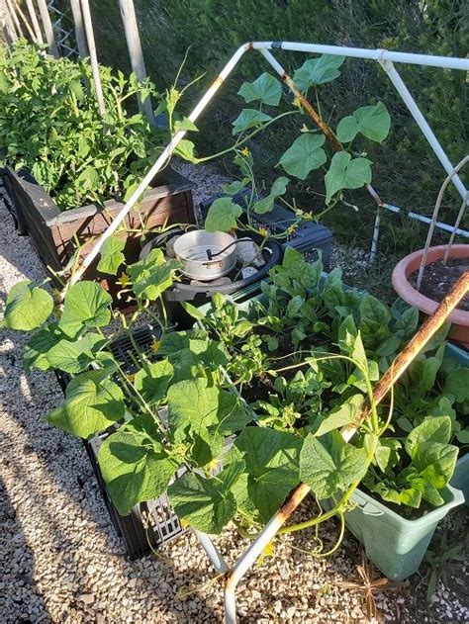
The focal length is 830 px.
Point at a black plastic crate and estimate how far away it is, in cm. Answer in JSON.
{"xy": [142, 514], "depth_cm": 176.1}
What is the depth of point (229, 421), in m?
1.588
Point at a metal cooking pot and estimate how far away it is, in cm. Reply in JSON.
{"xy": [206, 254], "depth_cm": 231.7}
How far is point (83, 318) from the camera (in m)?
1.774
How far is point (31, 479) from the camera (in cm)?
207.8
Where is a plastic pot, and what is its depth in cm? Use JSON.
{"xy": [395, 531], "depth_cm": 158.9}
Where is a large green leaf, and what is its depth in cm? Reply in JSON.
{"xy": [136, 464], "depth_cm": 154.7}
